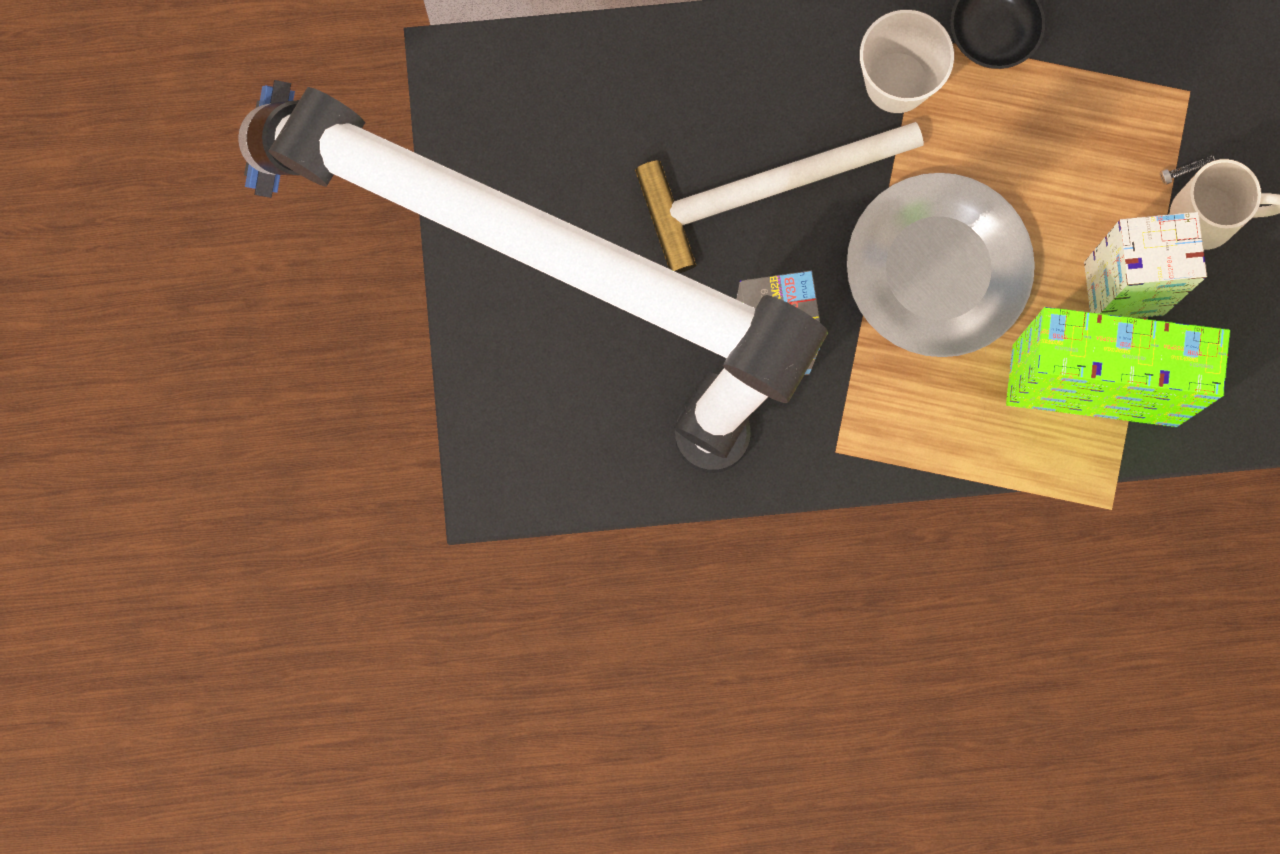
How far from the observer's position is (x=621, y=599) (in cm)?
348.3

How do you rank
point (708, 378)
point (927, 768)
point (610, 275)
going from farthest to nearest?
point (927, 768) > point (708, 378) > point (610, 275)

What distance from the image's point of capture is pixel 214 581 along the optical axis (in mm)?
3487

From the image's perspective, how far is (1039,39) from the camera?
2612 mm

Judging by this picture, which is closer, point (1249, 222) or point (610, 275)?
point (610, 275)

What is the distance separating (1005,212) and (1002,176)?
0.147ft

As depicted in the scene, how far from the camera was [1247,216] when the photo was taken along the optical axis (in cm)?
253.4

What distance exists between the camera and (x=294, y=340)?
353.0 cm

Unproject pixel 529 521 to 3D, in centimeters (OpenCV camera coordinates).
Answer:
(-10.8, 9.2, 257.6)

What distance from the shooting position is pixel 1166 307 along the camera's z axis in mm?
2555

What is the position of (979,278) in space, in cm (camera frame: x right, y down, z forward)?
(33.4, -14.6, 260.2)

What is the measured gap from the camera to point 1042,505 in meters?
3.498

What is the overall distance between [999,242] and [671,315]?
0.715 meters

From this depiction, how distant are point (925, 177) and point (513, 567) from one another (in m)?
1.086

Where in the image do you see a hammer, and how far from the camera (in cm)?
(755, 187), 259.3 cm

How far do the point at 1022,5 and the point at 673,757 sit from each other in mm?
1231

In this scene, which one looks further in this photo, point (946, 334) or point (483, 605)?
point (483, 605)

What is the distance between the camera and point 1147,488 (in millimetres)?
3501
